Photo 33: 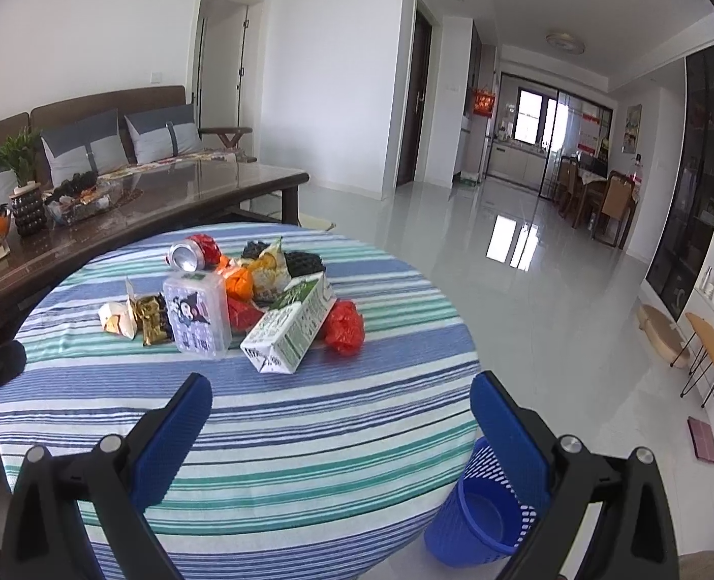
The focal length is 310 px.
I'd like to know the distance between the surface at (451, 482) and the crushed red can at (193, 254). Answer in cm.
~43.6 cm

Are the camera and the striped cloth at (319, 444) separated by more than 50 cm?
No.

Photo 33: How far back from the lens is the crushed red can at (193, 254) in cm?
Roughly 41.8 cm from the viewpoint.

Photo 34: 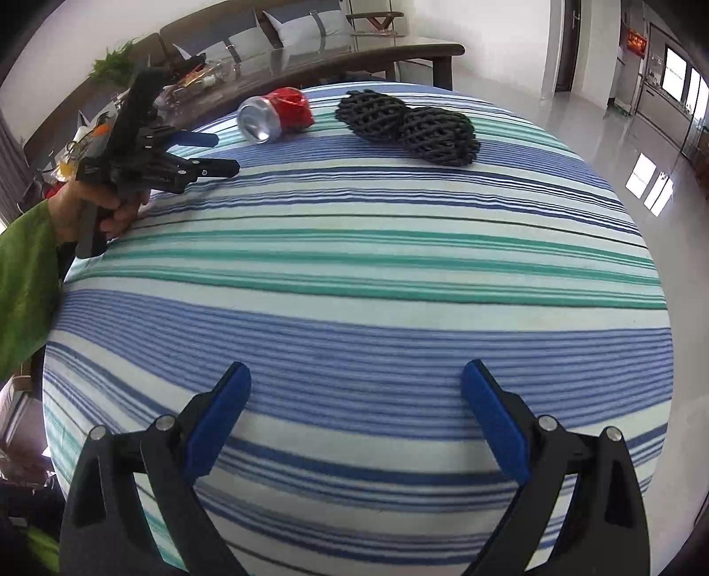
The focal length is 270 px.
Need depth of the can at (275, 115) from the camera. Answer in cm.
Somewhere near 21.1 cm.

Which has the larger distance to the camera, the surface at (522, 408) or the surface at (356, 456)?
The surface at (356, 456), I'd say.

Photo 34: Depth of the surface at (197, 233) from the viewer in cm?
Its depth is about 19.1 cm.

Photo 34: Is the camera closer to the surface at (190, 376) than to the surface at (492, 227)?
Yes.

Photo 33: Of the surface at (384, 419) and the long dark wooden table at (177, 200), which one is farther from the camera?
The long dark wooden table at (177, 200) is farther.

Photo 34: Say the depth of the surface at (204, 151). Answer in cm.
Estimated at 28.2 cm.

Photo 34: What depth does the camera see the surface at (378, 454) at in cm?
Approximately 10.0 cm.

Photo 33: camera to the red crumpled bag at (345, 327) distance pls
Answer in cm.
I'd say 33.4 cm.

